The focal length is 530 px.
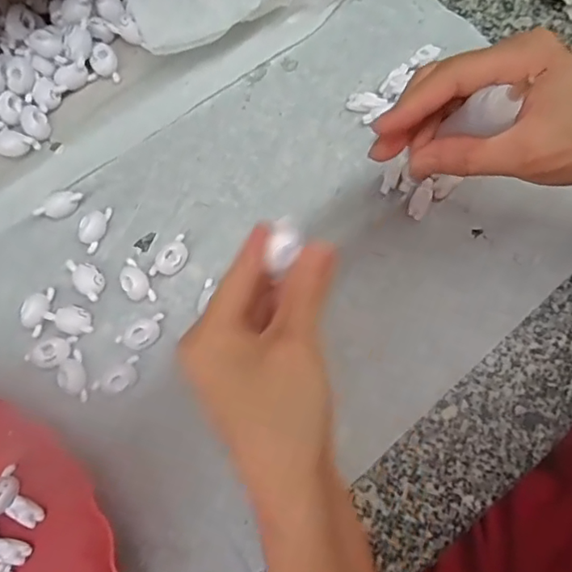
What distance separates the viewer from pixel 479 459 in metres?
0.332

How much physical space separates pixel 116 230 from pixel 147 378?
109mm

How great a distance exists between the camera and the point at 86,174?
0.390m

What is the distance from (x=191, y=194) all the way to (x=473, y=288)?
0.208 meters

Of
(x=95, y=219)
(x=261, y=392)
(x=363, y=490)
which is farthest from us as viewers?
(x=95, y=219)

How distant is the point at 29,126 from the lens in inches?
14.63

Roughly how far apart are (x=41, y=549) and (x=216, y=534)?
10.9 cm

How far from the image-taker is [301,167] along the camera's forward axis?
38.5 cm

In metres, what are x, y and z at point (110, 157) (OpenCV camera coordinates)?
(-0.130, -0.095, 0.393)

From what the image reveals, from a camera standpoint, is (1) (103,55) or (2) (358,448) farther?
(1) (103,55)

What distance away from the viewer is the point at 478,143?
25.5 centimetres

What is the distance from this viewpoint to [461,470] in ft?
1.088

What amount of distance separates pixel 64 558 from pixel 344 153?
32.5 cm

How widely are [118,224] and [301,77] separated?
17.6 cm

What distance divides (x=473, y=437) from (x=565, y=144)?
0.605ft

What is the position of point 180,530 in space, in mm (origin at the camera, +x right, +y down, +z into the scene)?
(-65, 151, 328)

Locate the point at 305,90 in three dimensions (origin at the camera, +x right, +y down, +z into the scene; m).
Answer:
(0.015, -0.148, 0.402)

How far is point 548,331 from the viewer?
35.0 cm

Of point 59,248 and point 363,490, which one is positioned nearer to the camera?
point 363,490

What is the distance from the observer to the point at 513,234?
0.367 m

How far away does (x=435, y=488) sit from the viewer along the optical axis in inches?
12.95

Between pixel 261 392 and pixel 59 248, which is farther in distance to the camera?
pixel 59 248

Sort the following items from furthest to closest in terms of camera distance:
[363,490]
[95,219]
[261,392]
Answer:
1. [95,219]
2. [363,490]
3. [261,392]
